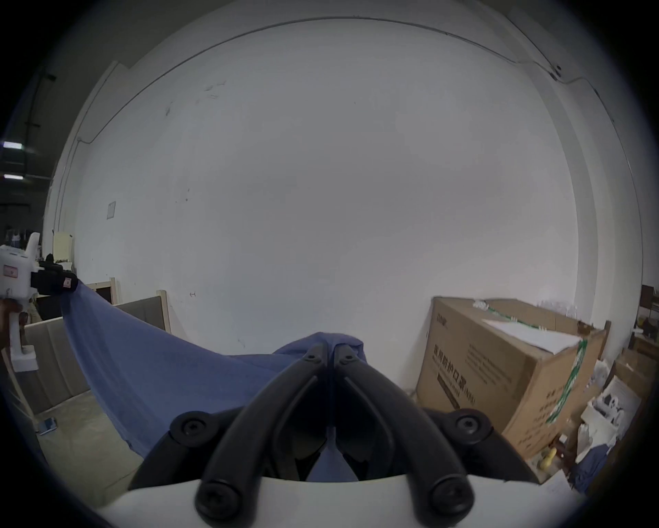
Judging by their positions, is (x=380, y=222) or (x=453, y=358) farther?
(x=380, y=222)

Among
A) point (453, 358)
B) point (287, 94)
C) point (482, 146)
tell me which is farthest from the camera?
point (287, 94)

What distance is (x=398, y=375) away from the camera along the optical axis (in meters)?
0.839

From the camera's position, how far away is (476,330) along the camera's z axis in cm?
44.4

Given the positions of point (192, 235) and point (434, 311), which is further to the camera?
point (192, 235)

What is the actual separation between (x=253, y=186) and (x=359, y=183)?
507mm

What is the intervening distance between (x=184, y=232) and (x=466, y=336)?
141.3 centimetres

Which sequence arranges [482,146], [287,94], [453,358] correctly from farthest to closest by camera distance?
1. [287,94]
2. [482,146]
3. [453,358]

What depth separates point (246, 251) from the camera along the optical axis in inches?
34.97

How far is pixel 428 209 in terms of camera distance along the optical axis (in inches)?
30.91

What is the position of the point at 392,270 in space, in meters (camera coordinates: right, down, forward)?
(0.277, 0.024, 0.821)

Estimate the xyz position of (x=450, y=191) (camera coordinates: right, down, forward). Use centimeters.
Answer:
(57.2, -34.2, 76.5)

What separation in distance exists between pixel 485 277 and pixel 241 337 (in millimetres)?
1289

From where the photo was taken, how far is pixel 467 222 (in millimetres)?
764

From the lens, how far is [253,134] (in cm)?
85.3

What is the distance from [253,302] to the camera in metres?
0.897

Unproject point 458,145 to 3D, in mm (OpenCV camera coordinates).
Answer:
(660, -607, 738)

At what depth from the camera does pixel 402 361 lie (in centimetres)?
83.5

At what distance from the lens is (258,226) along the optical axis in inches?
34.48

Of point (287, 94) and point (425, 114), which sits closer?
point (425, 114)

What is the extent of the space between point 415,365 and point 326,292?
582 mm

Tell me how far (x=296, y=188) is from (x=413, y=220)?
547 millimetres

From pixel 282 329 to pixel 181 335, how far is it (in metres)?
0.744
